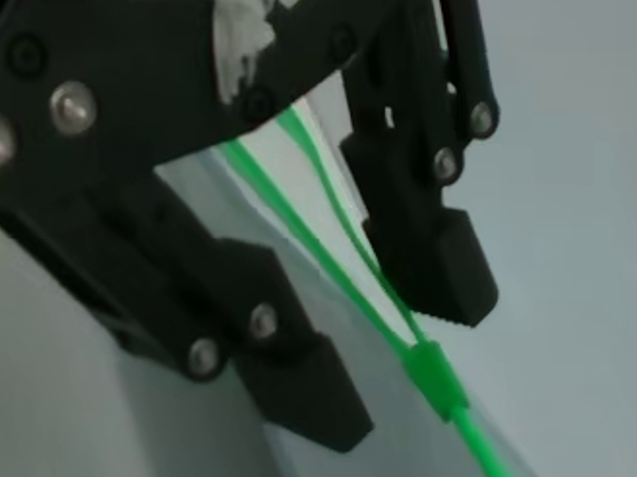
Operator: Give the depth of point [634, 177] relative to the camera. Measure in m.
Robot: I'd estimate 0.471 metres.
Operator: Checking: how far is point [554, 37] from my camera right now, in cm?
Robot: Close to 49.5 centimetres.
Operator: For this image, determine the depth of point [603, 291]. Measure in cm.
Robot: Around 47.5 centimetres.
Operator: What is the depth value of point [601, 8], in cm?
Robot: Estimated at 48.4 centimetres.
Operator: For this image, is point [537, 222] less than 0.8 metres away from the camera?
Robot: yes
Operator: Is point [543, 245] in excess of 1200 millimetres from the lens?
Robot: no
